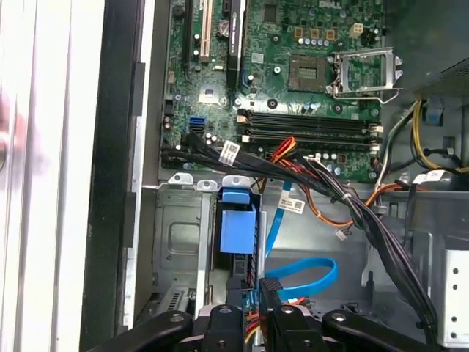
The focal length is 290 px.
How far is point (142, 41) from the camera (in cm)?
17.1
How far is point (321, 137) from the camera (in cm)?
32.0
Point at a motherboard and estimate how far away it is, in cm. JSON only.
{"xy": [262, 72], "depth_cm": 32.8}
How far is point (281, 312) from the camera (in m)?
0.113
